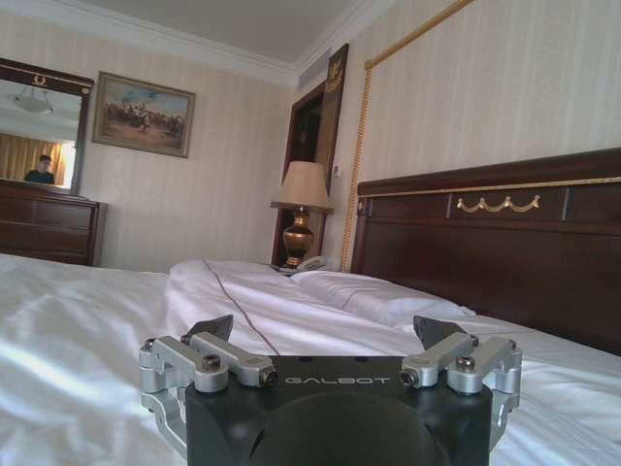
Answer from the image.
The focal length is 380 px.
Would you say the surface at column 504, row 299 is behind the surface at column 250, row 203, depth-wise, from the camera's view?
No

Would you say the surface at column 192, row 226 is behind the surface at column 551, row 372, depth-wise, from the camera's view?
Yes

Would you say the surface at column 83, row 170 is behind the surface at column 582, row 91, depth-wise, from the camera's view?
Yes

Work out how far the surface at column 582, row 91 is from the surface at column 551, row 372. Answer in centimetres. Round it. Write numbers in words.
Ninety-one centimetres

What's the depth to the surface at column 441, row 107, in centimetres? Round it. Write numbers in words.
One hundred seventy-three centimetres

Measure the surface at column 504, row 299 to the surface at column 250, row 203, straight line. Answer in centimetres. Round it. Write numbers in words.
Two hundred eighty-one centimetres

